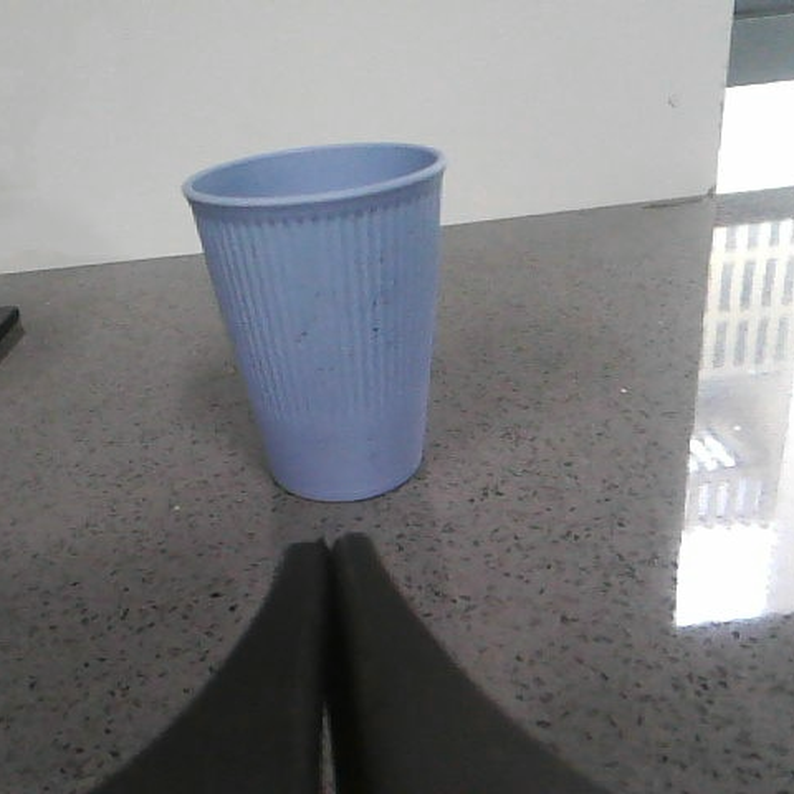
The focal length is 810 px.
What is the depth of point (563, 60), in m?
0.539
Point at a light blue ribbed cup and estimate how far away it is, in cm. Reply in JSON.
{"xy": [321, 235], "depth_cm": 22.4}
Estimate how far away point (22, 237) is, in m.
0.569
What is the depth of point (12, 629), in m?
0.236
